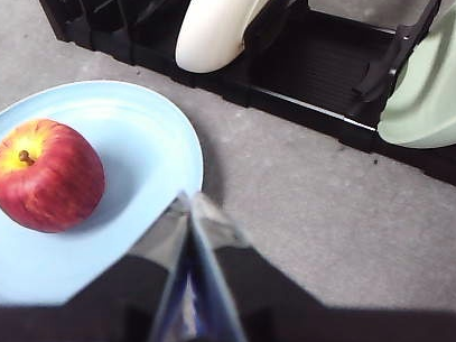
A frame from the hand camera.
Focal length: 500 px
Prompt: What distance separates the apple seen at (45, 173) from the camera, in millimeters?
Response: ~310 mm

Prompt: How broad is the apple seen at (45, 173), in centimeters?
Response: ~7.6 cm

